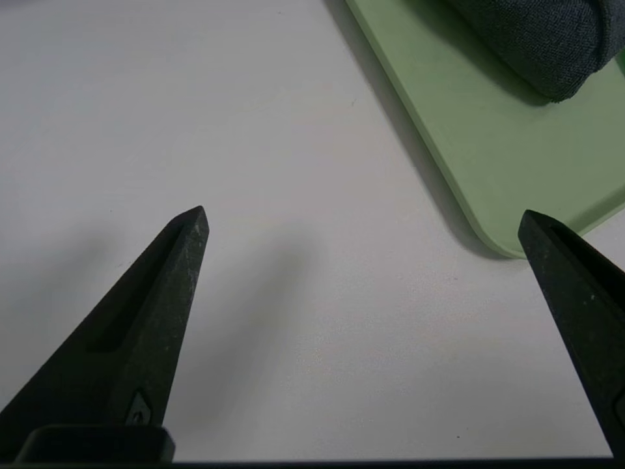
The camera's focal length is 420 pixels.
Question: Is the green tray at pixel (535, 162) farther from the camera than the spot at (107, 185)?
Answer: Yes

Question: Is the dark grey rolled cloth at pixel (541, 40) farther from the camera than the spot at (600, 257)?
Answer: Yes

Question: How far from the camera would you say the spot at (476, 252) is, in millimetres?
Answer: About 218 millimetres

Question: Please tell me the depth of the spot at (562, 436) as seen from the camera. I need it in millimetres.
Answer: About 208 millimetres

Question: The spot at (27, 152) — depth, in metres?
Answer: About 0.190 metres

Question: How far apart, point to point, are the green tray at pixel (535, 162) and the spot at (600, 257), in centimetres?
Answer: About 15.6 centimetres

